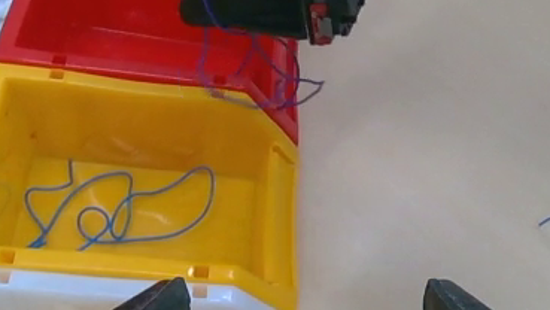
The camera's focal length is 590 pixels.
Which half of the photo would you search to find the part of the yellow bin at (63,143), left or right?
left
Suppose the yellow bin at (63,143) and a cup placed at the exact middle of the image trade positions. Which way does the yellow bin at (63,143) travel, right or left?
right
